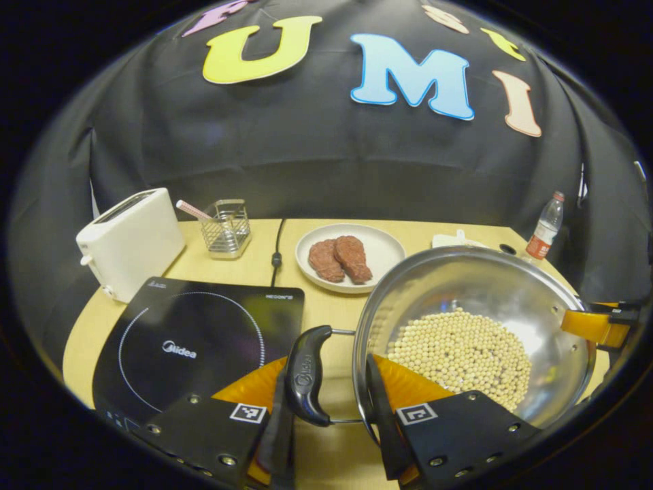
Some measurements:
Q1. Based on this photo, what's the distance between the steel pot @ (484,286) and the surface at (154,252)?
A1. Roughly 56.9 centimeters in a straight line.

Q2. Based on this photo, what's the distance between the black induction cooktop @ (192,340) and the surface at (428,97)?
A2. Roughly 77.1 centimeters in a straight line.

Q3. Based on this photo, what's the distance between the surface at (150,292) and the surface at (203,280)?
A3. Roughly 12.6 centimeters in a straight line.

Q4. Based on this photo, what's the distance between the surface at (233,188) and the surface at (219,233)?
A4. Roughly 22.4 centimeters in a straight line.

Q5. Is the steel pot @ (484,286) in excess of 11 centimeters from the lens? (Y/N)
A5. Y

Q6. Quick one: depth of the black induction cooktop @ (192,340)?
A6. 20.2 centimeters from the camera.

Q7. camera to the surface at (428,97) distance pls
A7. It's about 42.0 centimeters away.

Q8. I'd like the distance from the camera to the surface at (150,292).
A8. Depth: 26.3 centimeters.

